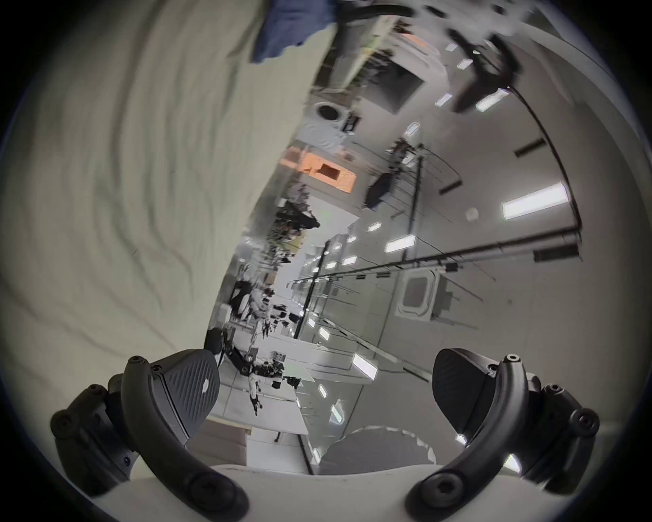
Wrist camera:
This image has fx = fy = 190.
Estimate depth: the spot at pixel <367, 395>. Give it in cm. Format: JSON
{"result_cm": 624.1}

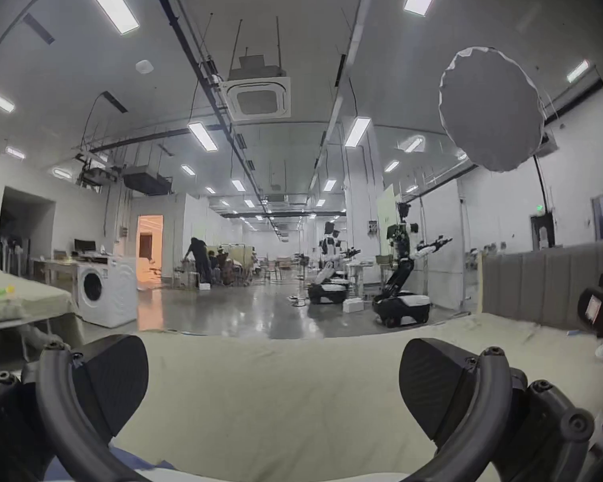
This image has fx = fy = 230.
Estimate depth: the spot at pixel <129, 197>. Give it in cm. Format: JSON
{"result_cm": 645.4}

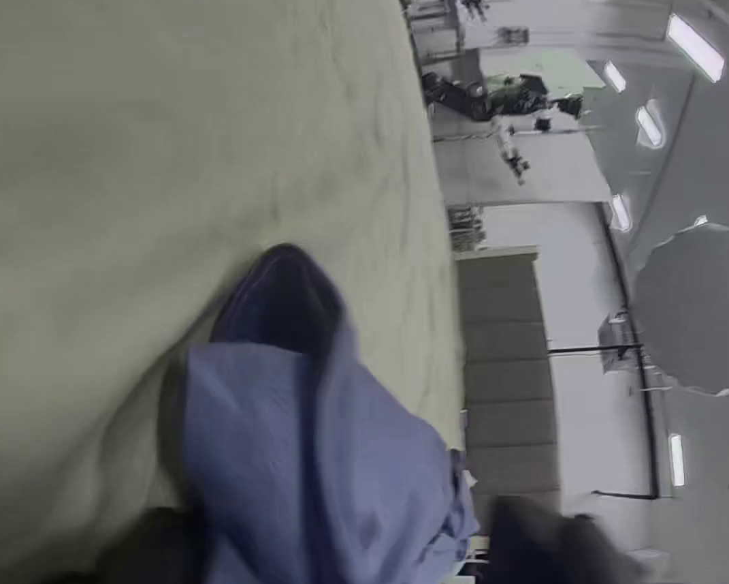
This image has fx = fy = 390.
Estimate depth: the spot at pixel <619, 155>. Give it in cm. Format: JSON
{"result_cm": 784.3}

